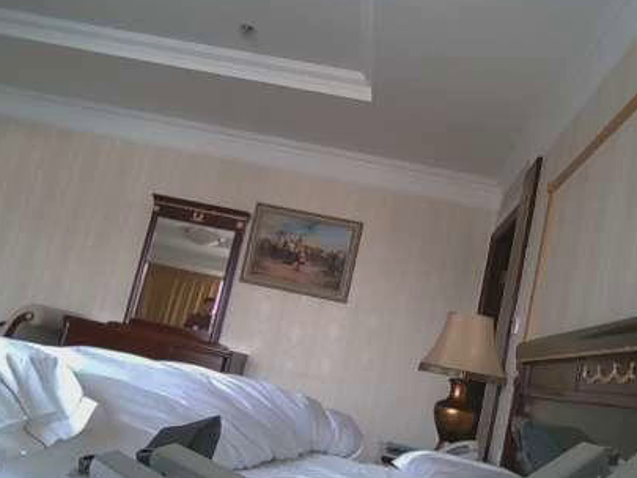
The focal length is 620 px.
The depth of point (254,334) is 4.359 meters.
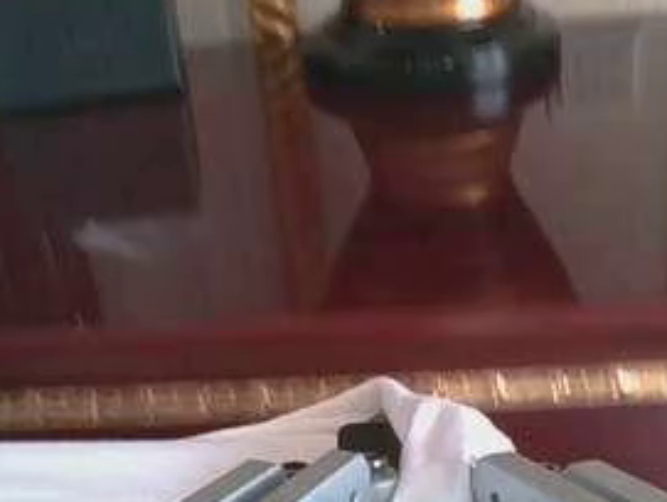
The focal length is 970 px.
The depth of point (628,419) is 0.408 meters.
